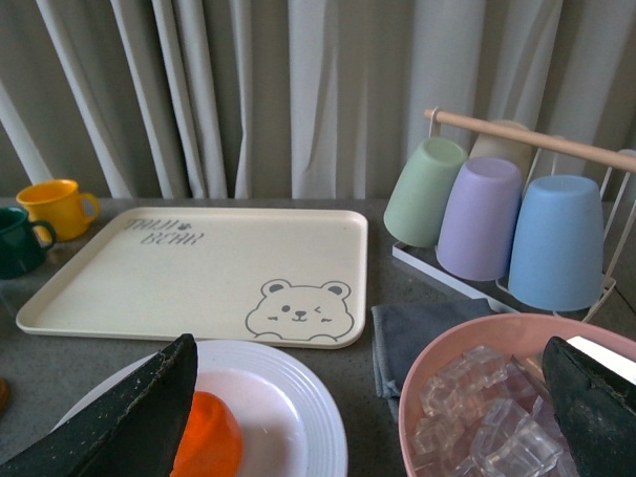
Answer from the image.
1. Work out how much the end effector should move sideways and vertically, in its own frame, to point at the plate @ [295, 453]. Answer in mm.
Left by 38 mm and down by 210 mm
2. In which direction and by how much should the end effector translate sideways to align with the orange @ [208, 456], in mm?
Left by 91 mm
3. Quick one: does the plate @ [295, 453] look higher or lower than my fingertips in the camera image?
Lower
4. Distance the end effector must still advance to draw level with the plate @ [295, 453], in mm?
Approx. 115 mm
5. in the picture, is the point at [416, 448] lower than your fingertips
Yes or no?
Yes
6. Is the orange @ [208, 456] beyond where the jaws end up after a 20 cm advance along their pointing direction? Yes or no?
No
